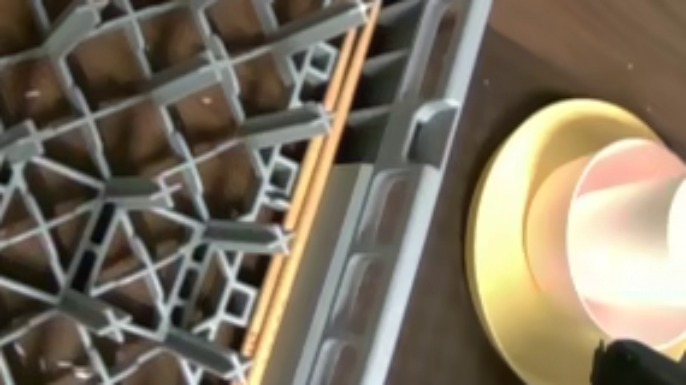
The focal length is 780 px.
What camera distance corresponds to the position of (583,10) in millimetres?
539

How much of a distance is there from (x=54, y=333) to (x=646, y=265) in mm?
305

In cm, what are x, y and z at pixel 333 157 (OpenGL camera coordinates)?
(-0.6, 1.8, -40.4)

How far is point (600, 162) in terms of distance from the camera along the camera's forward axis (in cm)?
46.6

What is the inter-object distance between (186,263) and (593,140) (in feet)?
0.88

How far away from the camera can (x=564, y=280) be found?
462mm

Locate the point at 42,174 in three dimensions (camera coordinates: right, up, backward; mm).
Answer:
(-138, 8, -345)

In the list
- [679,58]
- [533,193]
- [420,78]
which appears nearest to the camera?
[420,78]

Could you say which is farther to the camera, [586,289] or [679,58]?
[679,58]

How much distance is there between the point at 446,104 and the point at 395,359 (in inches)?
6.37

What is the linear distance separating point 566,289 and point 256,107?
0.663ft

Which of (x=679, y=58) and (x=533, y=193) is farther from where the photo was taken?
(x=679, y=58)

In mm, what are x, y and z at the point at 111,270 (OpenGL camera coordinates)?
(-108, -36, -358)

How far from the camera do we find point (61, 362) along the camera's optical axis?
1.152ft

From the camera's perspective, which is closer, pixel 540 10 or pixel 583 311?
pixel 583 311

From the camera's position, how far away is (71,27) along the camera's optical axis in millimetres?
330

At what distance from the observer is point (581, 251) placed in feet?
1.52

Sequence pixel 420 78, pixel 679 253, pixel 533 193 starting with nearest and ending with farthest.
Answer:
pixel 420 78
pixel 679 253
pixel 533 193

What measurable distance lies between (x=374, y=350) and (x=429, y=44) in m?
0.15

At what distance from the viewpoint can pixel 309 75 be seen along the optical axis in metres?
0.41

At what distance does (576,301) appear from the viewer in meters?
0.46

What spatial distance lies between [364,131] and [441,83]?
55 mm

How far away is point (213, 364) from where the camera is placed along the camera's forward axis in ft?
1.19
